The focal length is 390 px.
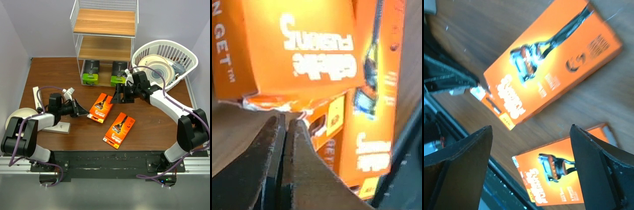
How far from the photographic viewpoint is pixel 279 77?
6.32 inches

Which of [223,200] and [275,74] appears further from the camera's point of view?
[275,74]

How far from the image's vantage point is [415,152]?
1.659 feet

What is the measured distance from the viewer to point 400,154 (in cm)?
47.3

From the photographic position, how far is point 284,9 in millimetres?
170

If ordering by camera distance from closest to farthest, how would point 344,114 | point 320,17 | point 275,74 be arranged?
point 275,74 → point 320,17 → point 344,114

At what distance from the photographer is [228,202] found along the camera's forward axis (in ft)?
0.246

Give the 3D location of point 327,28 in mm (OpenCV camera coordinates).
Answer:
(5, -39, 198)

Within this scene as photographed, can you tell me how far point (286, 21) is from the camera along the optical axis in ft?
0.559

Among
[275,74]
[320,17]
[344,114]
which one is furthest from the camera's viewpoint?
[344,114]

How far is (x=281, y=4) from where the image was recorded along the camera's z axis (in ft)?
0.555

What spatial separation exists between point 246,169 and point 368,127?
24.4 centimetres

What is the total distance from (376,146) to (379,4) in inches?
4.83

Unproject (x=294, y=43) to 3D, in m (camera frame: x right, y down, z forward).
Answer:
(-0.010, -0.028, 0.174)

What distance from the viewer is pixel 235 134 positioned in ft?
0.753

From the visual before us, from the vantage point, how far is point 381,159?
1.183 feet

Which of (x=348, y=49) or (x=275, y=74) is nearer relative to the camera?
(x=275, y=74)

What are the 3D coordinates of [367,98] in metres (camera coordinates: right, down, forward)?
(0.041, -0.006, 0.326)

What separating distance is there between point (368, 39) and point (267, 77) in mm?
177

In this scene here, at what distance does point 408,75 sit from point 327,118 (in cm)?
24.1

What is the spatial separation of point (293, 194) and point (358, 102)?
235mm

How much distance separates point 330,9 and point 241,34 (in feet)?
0.228
